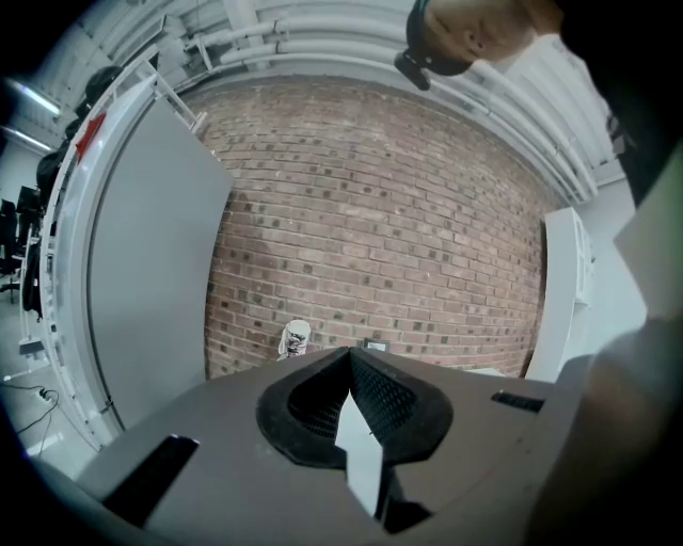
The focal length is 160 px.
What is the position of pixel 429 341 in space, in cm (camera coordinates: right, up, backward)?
(41.5, -34.7, -68.2)

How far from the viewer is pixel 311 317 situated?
65.9cm

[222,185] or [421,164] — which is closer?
[222,185]

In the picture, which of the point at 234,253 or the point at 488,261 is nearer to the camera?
the point at 234,253

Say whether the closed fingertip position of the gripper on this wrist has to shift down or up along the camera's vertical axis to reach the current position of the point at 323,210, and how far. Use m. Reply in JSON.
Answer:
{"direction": "up", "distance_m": 0.313}

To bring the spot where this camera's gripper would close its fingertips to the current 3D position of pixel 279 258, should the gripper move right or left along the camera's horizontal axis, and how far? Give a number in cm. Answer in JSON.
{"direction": "left", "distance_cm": 28.1}

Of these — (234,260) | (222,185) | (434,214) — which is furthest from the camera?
(434,214)

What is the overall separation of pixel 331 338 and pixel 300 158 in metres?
0.85

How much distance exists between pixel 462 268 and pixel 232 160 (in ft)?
4.34

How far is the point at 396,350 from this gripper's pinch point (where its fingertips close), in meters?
0.69

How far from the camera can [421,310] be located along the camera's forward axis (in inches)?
26.95

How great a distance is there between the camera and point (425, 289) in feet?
2.26

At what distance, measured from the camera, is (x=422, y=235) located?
69.5cm

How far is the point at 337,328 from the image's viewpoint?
0.66 meters

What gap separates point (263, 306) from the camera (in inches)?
25.55

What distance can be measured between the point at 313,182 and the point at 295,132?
347 millimetres

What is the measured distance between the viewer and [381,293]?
67.7 cm

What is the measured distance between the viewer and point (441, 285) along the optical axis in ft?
2.27

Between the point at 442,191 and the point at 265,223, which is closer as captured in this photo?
the point at 265,223

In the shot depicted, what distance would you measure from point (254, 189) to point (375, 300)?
75.8 centimetres

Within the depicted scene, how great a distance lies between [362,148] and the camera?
69.2 centimetres

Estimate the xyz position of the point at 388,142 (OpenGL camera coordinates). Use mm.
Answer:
(242, 676, -702)

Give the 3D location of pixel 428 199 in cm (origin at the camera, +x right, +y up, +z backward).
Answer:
(42.0, 34.6, -70.2)

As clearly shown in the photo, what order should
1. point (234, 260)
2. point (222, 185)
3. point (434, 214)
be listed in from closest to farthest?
point (222, 185), point (234, 260), point (434, 214)

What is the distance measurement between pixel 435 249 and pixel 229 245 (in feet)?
3.15

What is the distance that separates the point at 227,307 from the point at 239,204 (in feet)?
1.60

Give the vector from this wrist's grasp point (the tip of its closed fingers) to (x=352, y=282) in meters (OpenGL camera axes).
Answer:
(0.032, 0.002, -0.563)
